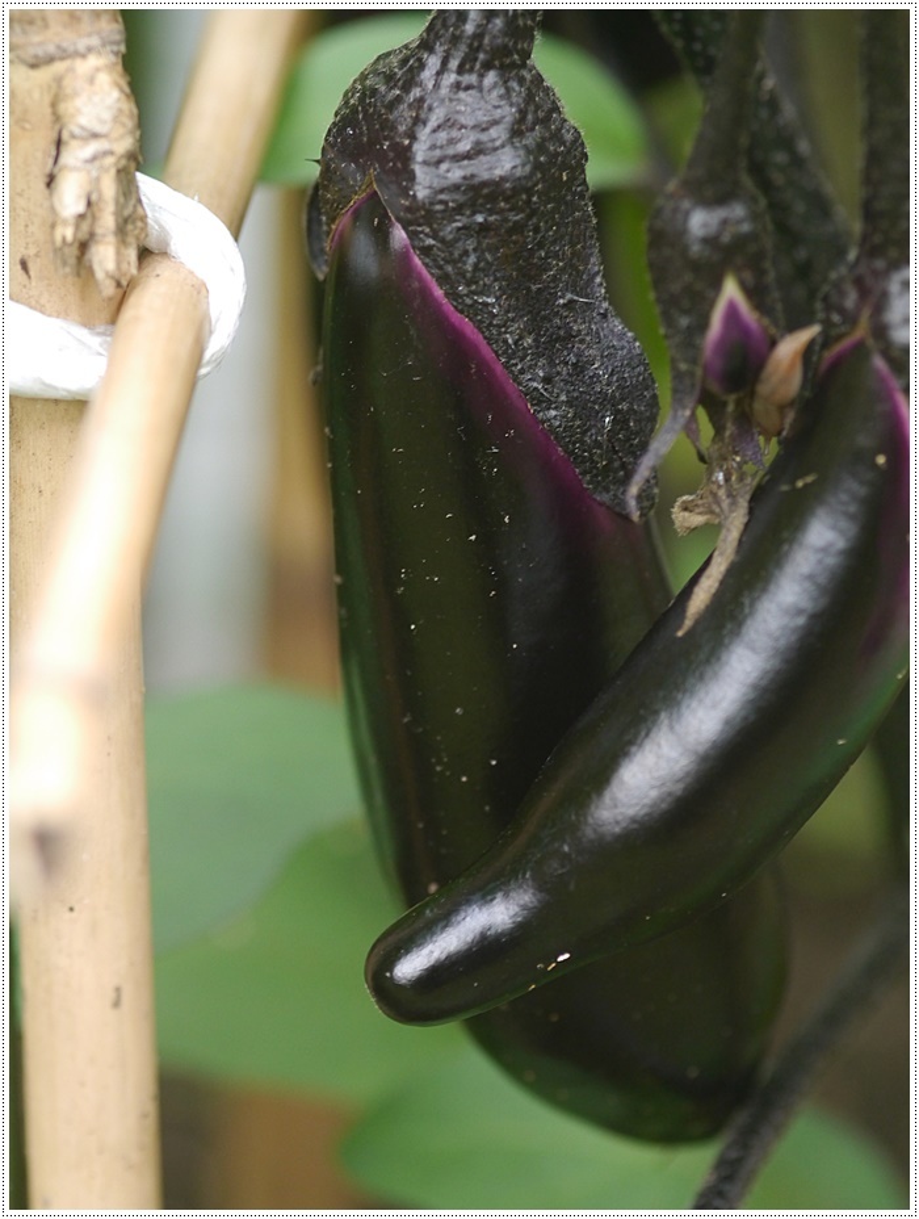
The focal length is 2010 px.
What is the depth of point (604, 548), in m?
0.298
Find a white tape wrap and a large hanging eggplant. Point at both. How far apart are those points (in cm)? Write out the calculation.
White tape wrap: pixel (87, 347), depth ≈ 27.0 cm
Large hanging eggplant: pixel (507, 537), depth ≈ 29.0 cm
Offset in the image plane ≈ 6.2 cm
Depth offset = 29.0 - 27.0 = 2.0 cm
Straight-line distance = √(offset in the image plane² + depth offset²) = √(6.2² + 2.0²) = 6.5 cm
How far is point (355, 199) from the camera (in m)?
0.274
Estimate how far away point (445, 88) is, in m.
0.268
